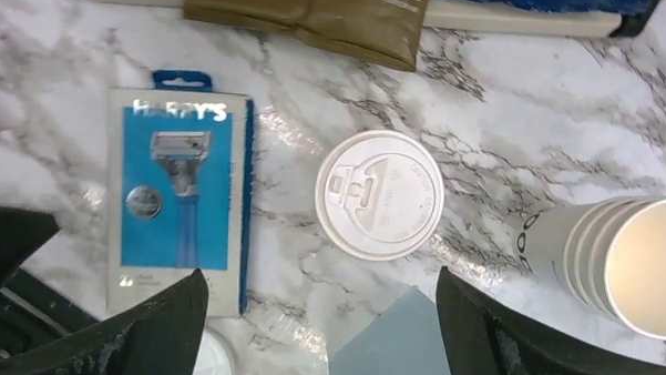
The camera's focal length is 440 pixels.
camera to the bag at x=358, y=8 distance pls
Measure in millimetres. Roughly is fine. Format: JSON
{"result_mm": 335}
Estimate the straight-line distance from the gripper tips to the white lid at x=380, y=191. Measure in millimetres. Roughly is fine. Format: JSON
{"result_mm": 151}
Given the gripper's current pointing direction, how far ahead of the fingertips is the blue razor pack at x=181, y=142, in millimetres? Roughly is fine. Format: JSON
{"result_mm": 208}
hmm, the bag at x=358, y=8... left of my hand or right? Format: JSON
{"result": "right"}
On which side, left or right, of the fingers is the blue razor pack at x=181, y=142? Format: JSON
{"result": "left"}
